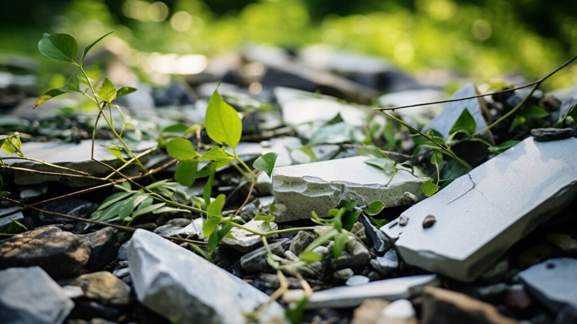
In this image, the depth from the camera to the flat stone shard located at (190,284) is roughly 34 cm.
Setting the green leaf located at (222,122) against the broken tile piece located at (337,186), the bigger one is the broken tile piece.
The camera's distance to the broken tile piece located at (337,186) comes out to 43 cm.
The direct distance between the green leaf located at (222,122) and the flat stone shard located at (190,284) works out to 12 cm.
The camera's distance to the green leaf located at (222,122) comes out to 38 cm.
